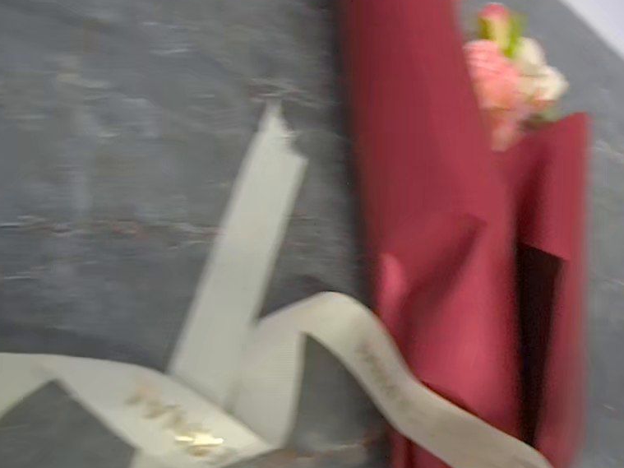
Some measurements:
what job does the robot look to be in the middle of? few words wrapping or tying a bouquet
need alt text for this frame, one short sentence A blurry close-up of flowers in dark red wrapping beside a loose cream ribbon with gold print on a grey surface.
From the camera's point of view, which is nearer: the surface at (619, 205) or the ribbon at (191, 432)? the ribbon at (191, 432)
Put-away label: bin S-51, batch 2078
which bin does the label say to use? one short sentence The label says to use bin S-51.
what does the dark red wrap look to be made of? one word paper
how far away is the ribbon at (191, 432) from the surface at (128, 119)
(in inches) 5.2in
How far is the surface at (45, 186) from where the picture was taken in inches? 9.2in
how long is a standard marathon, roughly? about 42.2 km
